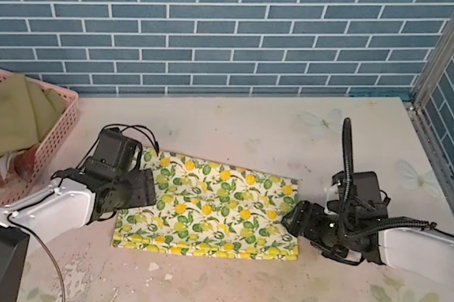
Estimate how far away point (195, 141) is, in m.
1.152
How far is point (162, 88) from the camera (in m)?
1.271
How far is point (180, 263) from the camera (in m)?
0.957
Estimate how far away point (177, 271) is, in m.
0.946
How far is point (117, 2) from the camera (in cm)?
107.1
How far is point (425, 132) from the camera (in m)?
1.241
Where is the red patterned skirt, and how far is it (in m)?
(13, 169), 0.941 m
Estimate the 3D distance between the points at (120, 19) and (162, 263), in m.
0.536
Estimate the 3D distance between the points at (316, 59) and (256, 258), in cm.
51.6
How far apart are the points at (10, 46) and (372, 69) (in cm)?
87.3
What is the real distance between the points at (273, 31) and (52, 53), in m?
0.517
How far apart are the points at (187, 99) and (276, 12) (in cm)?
30.7
